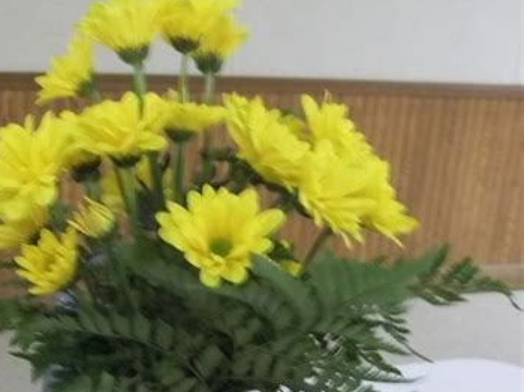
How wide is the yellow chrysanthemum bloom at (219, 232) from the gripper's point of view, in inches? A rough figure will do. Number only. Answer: 3
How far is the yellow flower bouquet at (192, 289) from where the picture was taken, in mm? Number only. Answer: 1048
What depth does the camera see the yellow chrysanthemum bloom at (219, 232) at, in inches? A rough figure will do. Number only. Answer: 41
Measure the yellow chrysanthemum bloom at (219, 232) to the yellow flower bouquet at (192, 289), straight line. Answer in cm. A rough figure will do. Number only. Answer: 4
